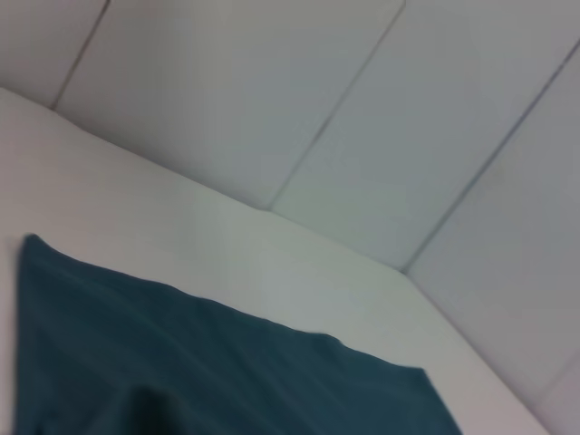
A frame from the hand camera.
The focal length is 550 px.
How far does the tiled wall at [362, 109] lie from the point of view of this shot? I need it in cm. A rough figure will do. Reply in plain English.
The z-distance from the camera to the tiled wall at [362, 109] is 95 centimeters.

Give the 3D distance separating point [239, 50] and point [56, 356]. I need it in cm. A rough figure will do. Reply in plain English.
From point [239, 50] to point [56, 356] it is 58 centimeters.

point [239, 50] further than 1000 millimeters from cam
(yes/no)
No.

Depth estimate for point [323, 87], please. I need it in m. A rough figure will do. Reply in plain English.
The distance between the lens and point [323, 87] is 0.91 meters.

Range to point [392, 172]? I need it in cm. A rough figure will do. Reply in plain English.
Point [392, 172] sits 104 centimeters from the camera.

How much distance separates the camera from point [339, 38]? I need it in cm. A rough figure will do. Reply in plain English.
The range from the camera to point [339, 38] is 87 centimeters.

